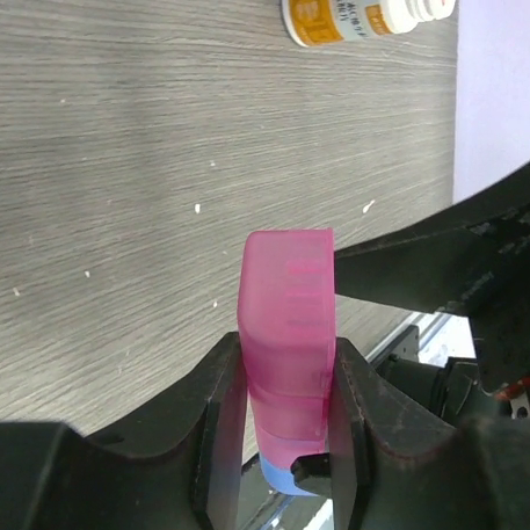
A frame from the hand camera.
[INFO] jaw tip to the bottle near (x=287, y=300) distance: 4 cm.
